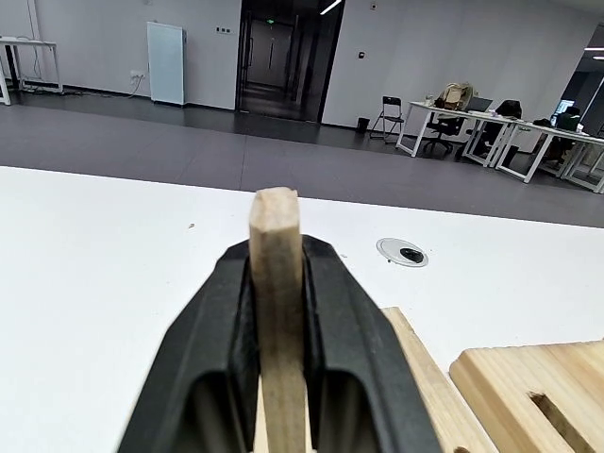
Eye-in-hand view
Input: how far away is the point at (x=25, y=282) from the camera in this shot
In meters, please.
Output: About 0.224 m.
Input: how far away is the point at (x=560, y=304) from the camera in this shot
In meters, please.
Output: About 0.315 m.
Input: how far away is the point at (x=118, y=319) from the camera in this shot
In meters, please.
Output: About 0.208 m.
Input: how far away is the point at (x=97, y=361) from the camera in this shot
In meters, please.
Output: About 0.179 m.
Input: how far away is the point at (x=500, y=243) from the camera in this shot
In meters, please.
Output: About 0.417 m.
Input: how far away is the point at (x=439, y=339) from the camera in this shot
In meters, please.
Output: About 0.238 m.
